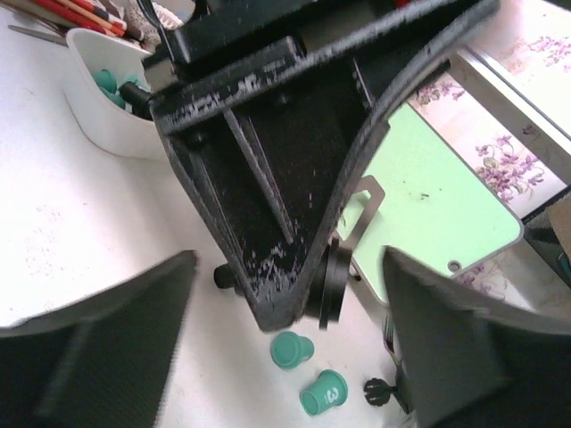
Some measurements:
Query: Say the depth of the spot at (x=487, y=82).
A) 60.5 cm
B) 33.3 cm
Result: A) 60.5 cm
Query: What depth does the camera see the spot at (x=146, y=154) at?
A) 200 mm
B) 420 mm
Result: B) 420 mm
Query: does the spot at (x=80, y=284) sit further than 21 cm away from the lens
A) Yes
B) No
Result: A) Yes
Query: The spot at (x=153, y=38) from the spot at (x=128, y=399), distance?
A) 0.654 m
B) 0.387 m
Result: A) 0.654 m
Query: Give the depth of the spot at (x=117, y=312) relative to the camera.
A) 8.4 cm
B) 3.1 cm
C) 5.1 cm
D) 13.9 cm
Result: A) 8.4 cm
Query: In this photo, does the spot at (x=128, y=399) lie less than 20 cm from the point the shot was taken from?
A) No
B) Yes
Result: B) Yes
